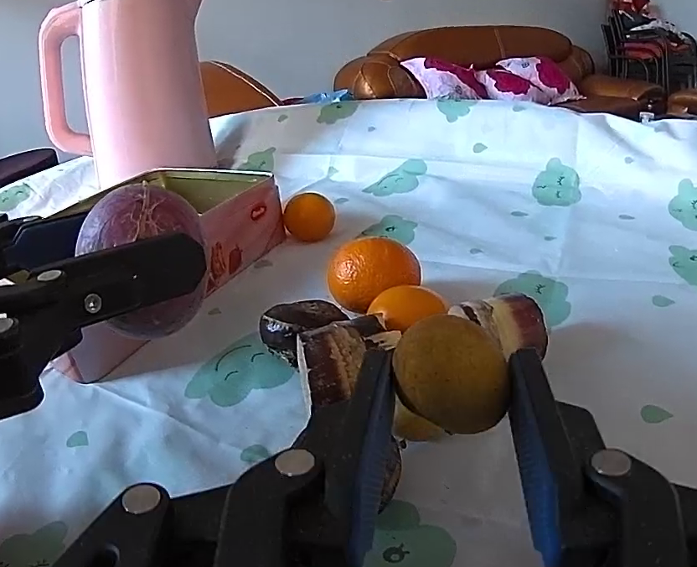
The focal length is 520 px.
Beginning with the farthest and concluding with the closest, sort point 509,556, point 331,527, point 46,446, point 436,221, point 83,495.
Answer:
point 436,221
point 46,446
point 83,495
point 509,556
point 331,527

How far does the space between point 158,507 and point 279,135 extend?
53.0 cm

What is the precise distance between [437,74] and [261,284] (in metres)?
2.467

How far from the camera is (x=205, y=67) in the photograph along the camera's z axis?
154.2 cm

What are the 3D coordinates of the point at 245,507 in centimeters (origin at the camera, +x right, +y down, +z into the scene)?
(-1.7, 3.5, 7.3)

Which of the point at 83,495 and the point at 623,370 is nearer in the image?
the point at 83,495

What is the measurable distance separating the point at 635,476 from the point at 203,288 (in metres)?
0.135

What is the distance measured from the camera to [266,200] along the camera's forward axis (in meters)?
0.360

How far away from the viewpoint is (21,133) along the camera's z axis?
207.8cm

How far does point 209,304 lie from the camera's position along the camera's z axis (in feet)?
1.014

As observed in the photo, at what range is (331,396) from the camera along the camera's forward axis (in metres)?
0.191

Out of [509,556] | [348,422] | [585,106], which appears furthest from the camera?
[585,106]

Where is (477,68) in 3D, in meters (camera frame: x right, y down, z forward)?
(0.755, -1.298, 2.842)

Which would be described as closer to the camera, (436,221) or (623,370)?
(623,370)

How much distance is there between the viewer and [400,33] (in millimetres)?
2907

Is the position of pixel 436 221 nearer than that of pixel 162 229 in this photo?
No

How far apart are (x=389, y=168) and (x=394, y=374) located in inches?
15.57

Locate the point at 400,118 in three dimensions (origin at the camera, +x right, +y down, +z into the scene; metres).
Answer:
(0.051, -0.170, 0.511)

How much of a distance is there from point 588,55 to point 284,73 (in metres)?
2.416

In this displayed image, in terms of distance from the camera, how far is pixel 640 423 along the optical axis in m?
0.176

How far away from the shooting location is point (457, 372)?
10.7 cm

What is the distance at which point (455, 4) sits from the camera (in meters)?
3.015

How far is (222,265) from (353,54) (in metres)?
2.825
